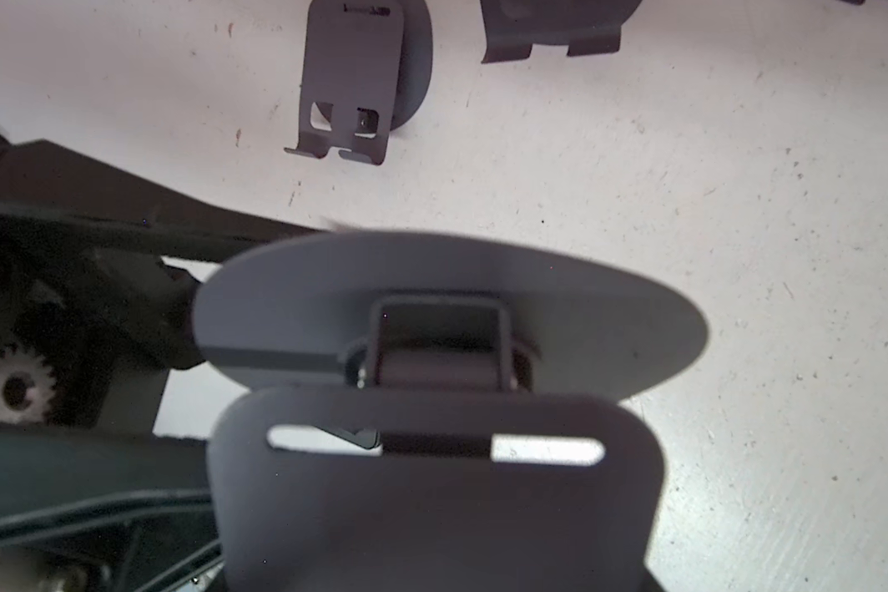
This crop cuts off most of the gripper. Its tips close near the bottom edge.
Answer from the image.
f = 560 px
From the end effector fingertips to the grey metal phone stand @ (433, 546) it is 2.6cm.
